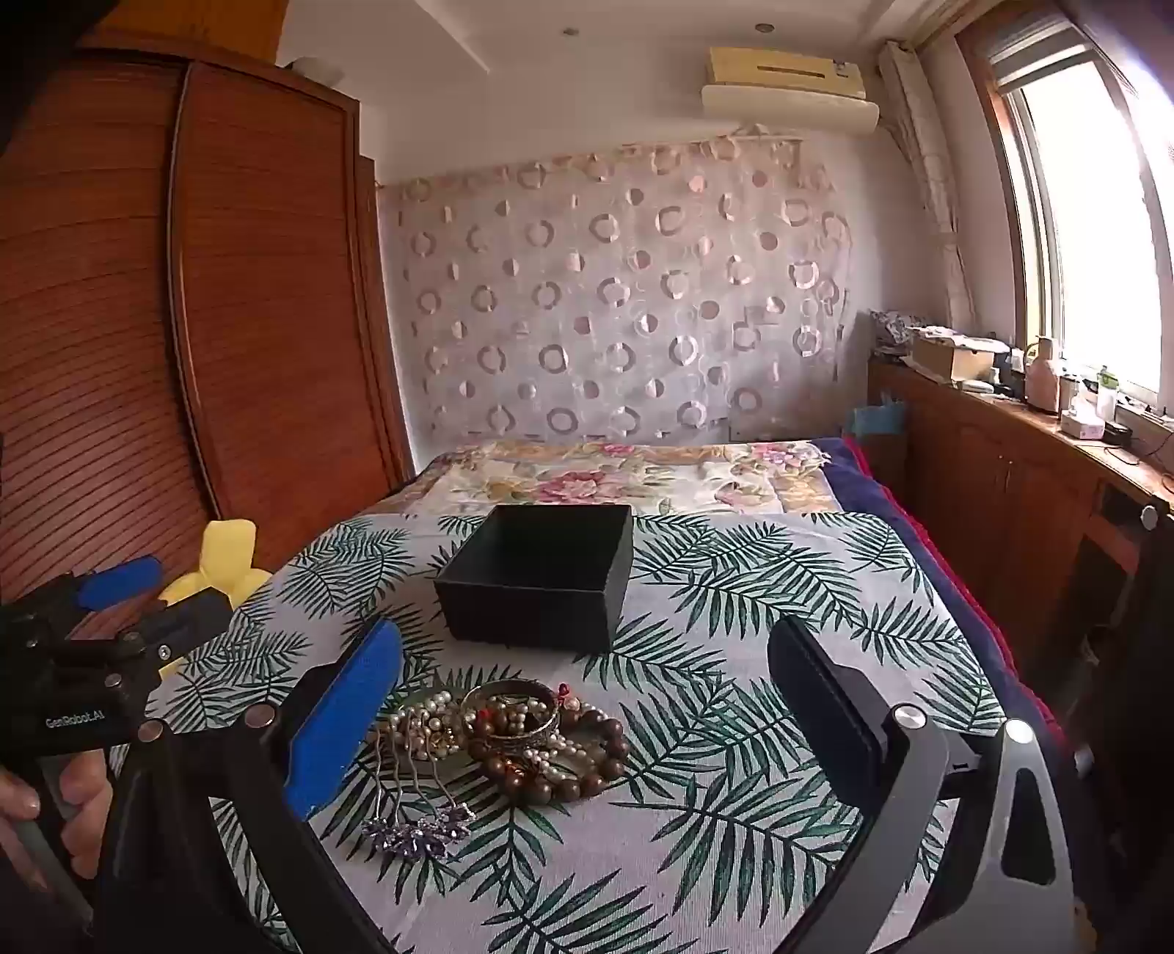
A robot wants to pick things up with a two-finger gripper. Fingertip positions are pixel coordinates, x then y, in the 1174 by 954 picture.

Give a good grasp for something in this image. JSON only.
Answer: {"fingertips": [[434, 788], [470, 683]]}

